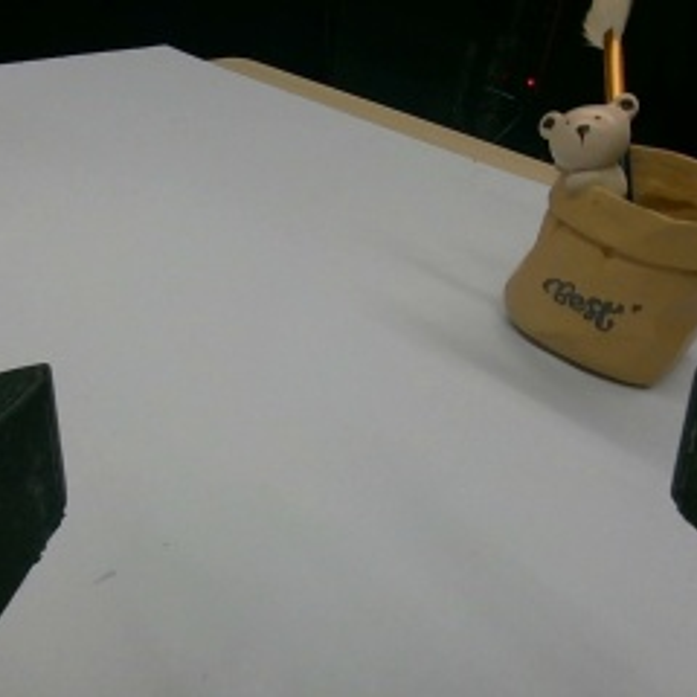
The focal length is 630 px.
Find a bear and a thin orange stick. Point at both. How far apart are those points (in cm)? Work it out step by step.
Bear: pixel (588, 140), depth ≈ 23.0 cm
Thin orange stick: pixel (614, 56), depth ≈ 27.2 cm
Difference across the image ≈ 5.9 cm
Depth difference = 27.2 - 23.0 = 4.2 cm
Straight-line distance = sqrt(difference across the image^2 + depth difference^2) = sqrt(5.9^2 + 4.2^2) = 7.2 cm
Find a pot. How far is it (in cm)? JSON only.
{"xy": [634, 262], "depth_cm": 23.4}
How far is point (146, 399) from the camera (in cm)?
24.2
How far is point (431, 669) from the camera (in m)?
0.167
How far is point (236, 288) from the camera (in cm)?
30.7
